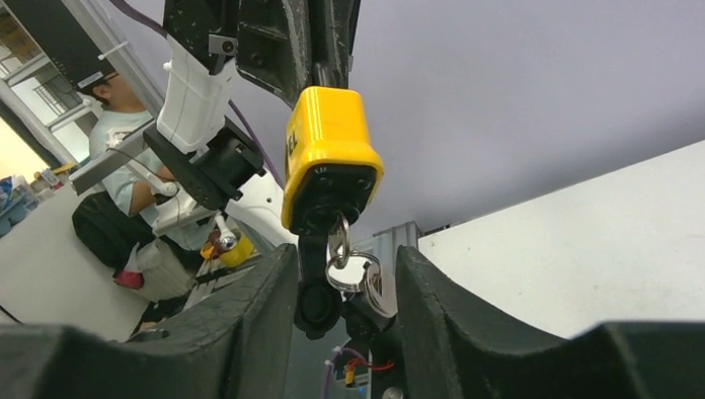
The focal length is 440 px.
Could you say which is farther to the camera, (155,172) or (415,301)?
(155,172)

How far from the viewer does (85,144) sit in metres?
2.731

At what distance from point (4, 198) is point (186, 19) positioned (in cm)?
260.6

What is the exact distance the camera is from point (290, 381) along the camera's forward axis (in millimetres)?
707

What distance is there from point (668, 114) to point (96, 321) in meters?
2.725

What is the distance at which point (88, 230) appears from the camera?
8.036ft

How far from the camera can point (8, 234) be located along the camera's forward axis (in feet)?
7.135

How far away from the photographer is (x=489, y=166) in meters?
0.800

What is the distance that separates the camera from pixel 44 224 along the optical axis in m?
2.352

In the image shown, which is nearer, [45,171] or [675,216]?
[675,216]

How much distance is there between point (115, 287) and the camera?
2.621 metres

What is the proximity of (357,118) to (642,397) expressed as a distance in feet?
0.410

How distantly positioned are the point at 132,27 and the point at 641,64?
0.805m

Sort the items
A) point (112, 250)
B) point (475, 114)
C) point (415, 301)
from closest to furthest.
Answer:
point (415, 301) → point (475, 114) → point (112, 250)

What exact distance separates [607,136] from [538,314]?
0.361 metres

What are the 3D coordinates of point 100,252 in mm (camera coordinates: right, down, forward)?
(-1447, 306, 2517)

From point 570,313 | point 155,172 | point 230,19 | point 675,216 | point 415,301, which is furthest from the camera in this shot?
point 155,172

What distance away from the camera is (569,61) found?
68.6 centimetres

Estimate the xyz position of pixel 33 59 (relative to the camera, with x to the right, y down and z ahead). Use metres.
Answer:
(-1.754, -0.772, 2.400)

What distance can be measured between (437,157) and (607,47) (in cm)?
31.4

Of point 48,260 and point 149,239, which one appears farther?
point 149,239

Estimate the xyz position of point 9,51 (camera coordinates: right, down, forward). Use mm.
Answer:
(-1869, -809, 2376)

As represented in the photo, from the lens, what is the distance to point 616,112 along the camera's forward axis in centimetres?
72.6
